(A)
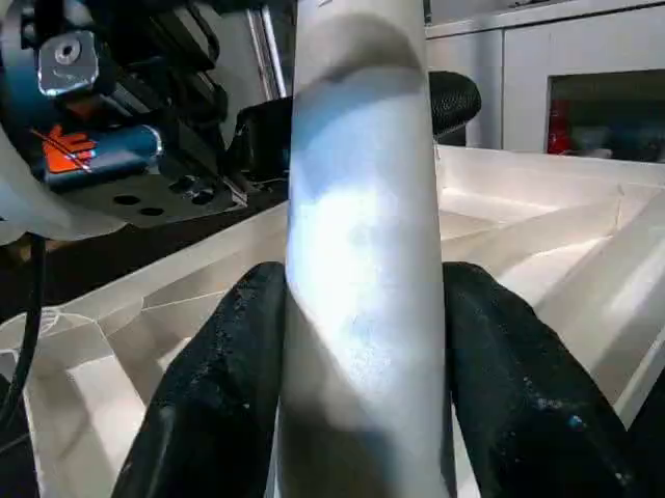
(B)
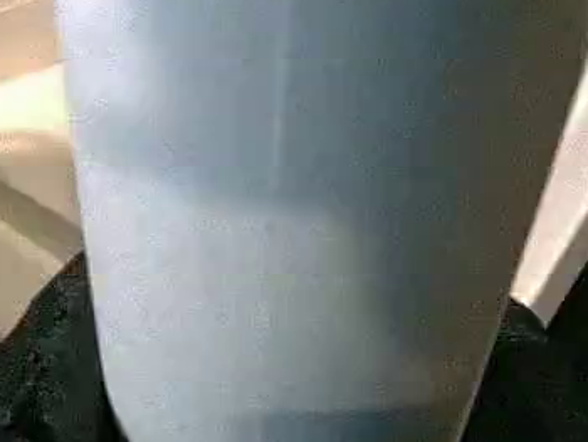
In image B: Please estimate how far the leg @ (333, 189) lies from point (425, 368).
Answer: 21 millimetres
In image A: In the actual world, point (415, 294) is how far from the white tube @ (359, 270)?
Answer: 13 millimetres
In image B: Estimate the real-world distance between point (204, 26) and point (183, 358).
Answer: 30 millimetres
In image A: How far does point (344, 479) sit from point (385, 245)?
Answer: 48 millimetres
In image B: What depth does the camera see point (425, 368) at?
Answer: 62 millimetres
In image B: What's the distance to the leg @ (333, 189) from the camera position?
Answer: 50 millimetres
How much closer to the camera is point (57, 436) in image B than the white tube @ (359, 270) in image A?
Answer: 24 millimetres
